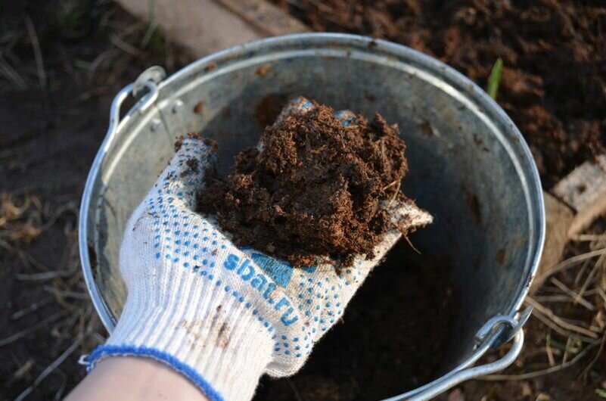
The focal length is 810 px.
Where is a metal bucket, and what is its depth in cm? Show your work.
Pixel: (363, 82)
Opposite edges: (113, 113), (541, 211)
Span in pixels = √((541 - 113)² + (211 - 113)²) = 439 px
Actual span ≈ 27.6 cm
Distance from the camera = focal length · actual span / span in pixels = 810 · 27.6 / 439 = 50.9 cm
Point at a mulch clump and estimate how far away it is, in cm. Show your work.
Pixel: (313, 188)
Opposite edges: (200, 211), (405, 160)
Span in pixels = √((405 - 200)² + (211 - 160)²) = 211 px
Actual span ≈ 11.2 cm
Distance from the camera = focal length · actual span / span in pixels = 810 · 11.2 / 211 = 43.0 cm
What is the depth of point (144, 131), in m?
0.501
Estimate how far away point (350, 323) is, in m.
0.537
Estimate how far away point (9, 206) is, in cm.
63.6
